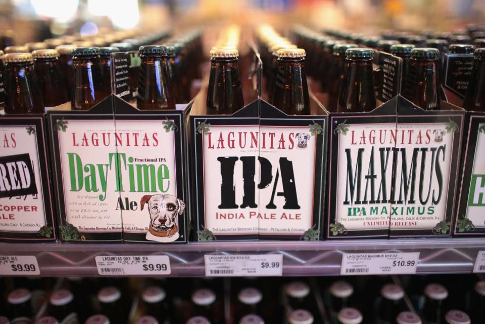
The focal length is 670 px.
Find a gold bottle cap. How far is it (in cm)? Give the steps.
Position in the image: (224, 52)
Opposite edges: (210, 51), (238, 52)
Size in the image = √((238 - 210)² + (52 - 51)²) = 28 px
Actual size ≈ 2.8 cm
Depth = focal length × actual size / size in the image = 670 × 2.8 / 28 = 67.0 cm
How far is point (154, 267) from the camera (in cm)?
66.1
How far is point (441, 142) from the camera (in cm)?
64.8
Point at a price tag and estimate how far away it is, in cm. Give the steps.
Position in the image: (379, 263)
Opposite edges: (342, 264), (417, 262)
Size in the image = √((417 - 342)² + (264 - 262)²) = 75 px
Actual size ≈ 7.5 cm
Depth = focal length × actual size / size in the image = 670 × 7.5 / 75 = 67.0 cm
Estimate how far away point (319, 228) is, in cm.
66.3
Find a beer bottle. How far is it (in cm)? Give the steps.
Position in the image: (224, 82)
Opposite edges: (224, 47), (224, 114)
Size in the image = 114 - 47 = 67 px
Actual size ≈ 6.8 cm
Depth = focal length × actual size / size in the image = 670 × 6.8 / 67 = 68.0 cm
